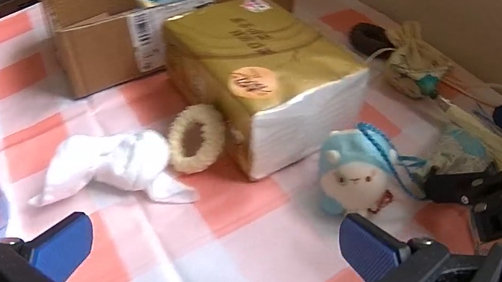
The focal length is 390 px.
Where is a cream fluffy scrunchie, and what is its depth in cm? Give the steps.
Pixel: (194, 138)
Opposite edges: (193, 104), (200, 172)
Span in pixels = √((200 − 193)² + (172 − 104)²) = 68 px
Actual span ≈ 4.5 cm
Distance from the camera = focal length × actual span / span in pixels = 390 × 4.5 / 68 = 25.8 cm
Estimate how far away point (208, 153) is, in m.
0.25
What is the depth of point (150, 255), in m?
0.22
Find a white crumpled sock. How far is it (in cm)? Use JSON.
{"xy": [114, 167], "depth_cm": 23.8}
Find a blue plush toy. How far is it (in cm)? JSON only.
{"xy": [353, 173], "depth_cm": 21.0}
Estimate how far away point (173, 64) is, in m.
0.31
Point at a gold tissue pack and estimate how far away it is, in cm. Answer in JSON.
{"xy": [263, 81], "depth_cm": 23.6}
